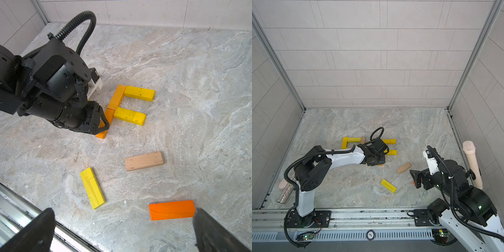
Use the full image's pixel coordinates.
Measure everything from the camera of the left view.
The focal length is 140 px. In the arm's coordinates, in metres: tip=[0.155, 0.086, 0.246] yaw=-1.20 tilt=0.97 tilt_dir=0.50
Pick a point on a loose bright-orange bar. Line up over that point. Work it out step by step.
Loose bright-orange bar: pixel (171, 210)
Spot straight below the gripper: (143, 215)
Gap right in the picture ≈ 0.060 m
Gap up in the picture ≈ 0.009 m
Picture right, in the arm's axes = (cos(yaw), sin(yaw)) = (cos(-1.20), sin(-1.20)) = (0.362, -0.932)
Picture up, in the arm's axes = (-sin(yaw), cos(yaw)) = (0.932, 0.362)
Move = gap right × picture right + gap up × picture up = 0.060 × (0.362, -0.932) + 0.009 × (0.932, 0.362) = (0.030, -0.053) m
Goal = tip + move = (0.155, 0.086) + (0.030, -0.053) = (0.185, 0.033) m
Distance to move = √(0.030² + (-0.053)²) = 0.061 m
Lined up before the move (within 0.02 m)? 0.061 ≥ 0.02, so no
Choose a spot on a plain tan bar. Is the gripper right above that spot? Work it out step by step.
Plain tan bar: pixel (143, 160)
Spot straight below the gripper: (143, 215)
Gap right in the picture ≈ 0.009 m
Gap up in the picture ≈ 0.107 m
Picture right, in the arm's axes = (cos(yaw), sin(yaw)) = (cos(-1.20), sin(-1.20)) = (0.362, -0.932)
Picture up, in the arm's axes = (-sin(yaw), cos(yaw)) = (0.932, 0.362)
Move = gap right × picture right + gap up × picture up = 0.009 × (0.362, -0.932) + 0.107 × (0.932, 0.362) = (0.103, 0.030) m
Goal = tip + move = (0.155, 0.086) + (0.103, 0.030) = (0.258, 0.116) m
Distance to move = √(0.103² + 0.030²) = 0.107 m
Lined up (within 0.02 m)? 0.107 ≥ 0.02, so no
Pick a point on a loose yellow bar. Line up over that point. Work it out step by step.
Loose yellow bar: pixel (92, 187)
Spot straight below the gripper: (143, 215)
Gap right in the picture ≈ -0.114 m
Gap up in the picture ≈ 0.054 m
Picture right, in the arm's axes = (cos(yaw), sin(yaw)) = (cos(-1.20), sin(-1.20)) = (0.362, -0.932)
Picture up, in the arm's axes = (-sin(yaw), cos(yaw)) = (0.932, 0.362)
Move = gap right × picture right + gap up × picture up = -0.114 × (0.362, -0.932) + 0.054 × (0.932, 0.362) = (0.009, 0.126) m
Goal = tip + move = (0.155, 0.086) + (0.009, 0.126) = (0.164, 0.212) m
Distance to move = √(0.009² + 0.126²) = 0.126 m
Lined up before the move (within 0.02 m)? 0.126 ≥ 0.02, so no
